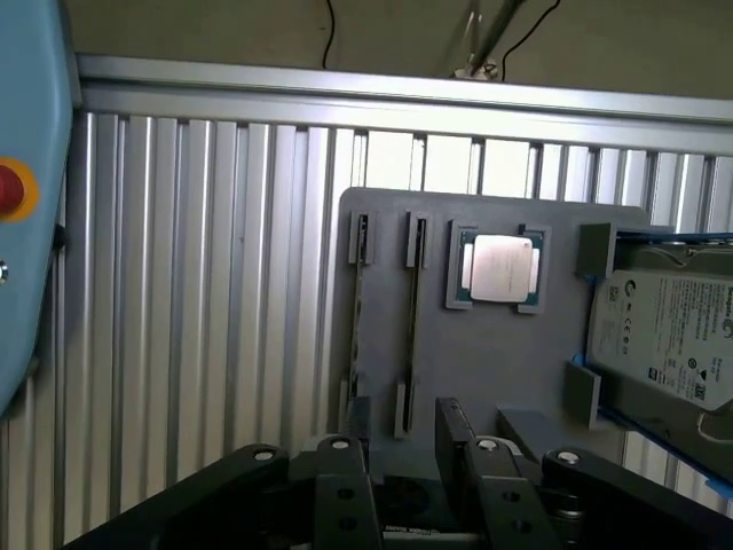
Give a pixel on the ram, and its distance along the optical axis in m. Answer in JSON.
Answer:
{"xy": [412, 322], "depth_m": 0.300}

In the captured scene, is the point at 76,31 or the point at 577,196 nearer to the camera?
the point at 577,196

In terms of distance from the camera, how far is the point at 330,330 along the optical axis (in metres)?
0.310

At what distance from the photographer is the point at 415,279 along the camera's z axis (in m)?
0.291

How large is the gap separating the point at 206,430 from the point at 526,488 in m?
0.279

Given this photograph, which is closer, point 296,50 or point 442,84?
point 442,84

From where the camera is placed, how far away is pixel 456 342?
305 mm

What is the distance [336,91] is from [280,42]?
0.960 m

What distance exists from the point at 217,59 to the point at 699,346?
1206 millimetres

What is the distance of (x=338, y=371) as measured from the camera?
1.025 feet

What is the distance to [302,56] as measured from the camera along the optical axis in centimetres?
111.7

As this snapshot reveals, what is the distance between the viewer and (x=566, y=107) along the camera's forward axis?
0.989ft

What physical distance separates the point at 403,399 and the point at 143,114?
0.257 meters

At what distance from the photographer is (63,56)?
26.1 centimetres

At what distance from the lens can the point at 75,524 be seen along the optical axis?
1.044 feet

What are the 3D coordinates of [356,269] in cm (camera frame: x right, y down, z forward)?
(-0.6, -0.7, 30.5)

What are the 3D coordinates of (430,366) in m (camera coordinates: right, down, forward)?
(0.044, 0.058, 0.306)

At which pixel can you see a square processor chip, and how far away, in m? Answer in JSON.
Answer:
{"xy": [501, 268], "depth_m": 0.288}

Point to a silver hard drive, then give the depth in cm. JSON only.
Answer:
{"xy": [671, 334], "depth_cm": 22.2}

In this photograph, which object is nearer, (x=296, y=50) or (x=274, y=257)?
(x=274, y=257)
